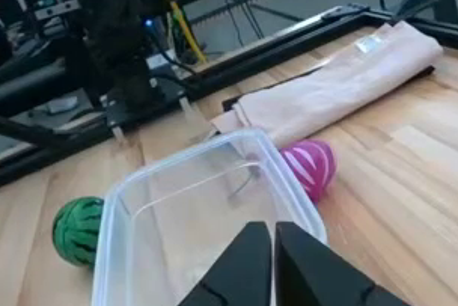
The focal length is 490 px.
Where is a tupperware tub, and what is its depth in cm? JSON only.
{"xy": [181, 205], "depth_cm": 37.4}
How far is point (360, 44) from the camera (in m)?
0.613
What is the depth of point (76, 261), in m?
0.411
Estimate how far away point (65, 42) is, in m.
1.086
